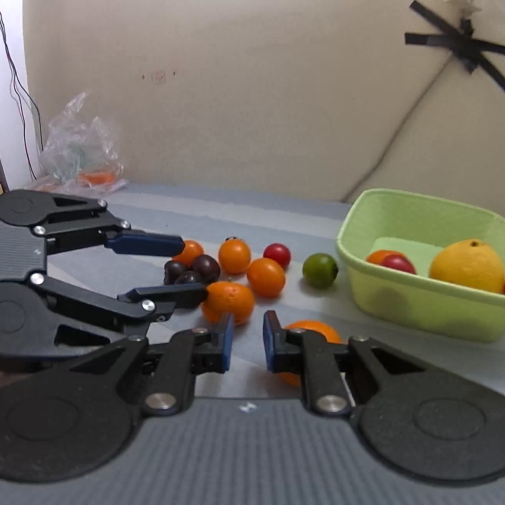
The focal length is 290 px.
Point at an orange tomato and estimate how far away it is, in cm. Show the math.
Location: (234, 253)
Endpoints: (234, 238), (234, 274)
Apparent size = 274 - 238 = 36 px
Actual size ≈ 3.4 cm
Depth = focal length · actual size / apparent size = 290 · 3.4 / 36 = 27.4 cm
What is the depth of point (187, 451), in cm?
4.2
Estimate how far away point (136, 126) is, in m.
0.54
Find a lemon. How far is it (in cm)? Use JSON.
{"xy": [471, 263], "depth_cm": 15.4}
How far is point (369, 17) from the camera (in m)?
0.27
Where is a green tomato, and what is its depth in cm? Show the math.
Location: (321, 269)
Endpoints: (305, 260), (334, 280)
Apparent size = √((334 - 305)² + (280 - 260)²) = 35 px
Actual size ≈ 3.0 cm
Depth = focal length · actual size / apparent size = 290 · 3.0 / 35 = 24.9 cm
